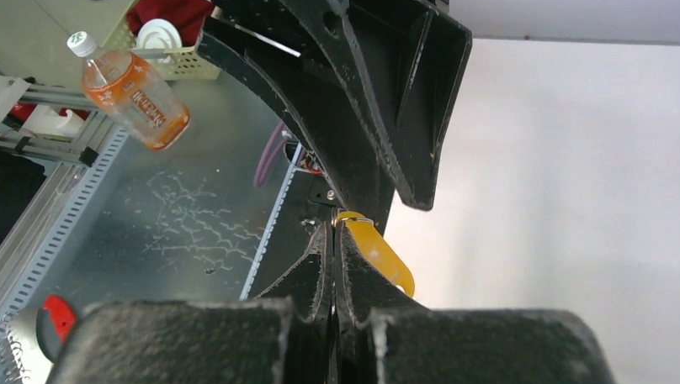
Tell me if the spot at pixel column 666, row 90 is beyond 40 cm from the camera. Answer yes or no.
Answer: yes
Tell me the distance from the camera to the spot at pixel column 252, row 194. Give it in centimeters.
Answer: 54.6
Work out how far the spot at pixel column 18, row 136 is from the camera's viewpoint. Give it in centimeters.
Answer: 69.3
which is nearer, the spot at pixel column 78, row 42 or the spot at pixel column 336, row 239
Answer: spot at pixel column 336, row 239
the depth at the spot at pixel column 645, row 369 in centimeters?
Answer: 36.6
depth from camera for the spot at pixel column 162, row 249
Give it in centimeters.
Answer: 53.2
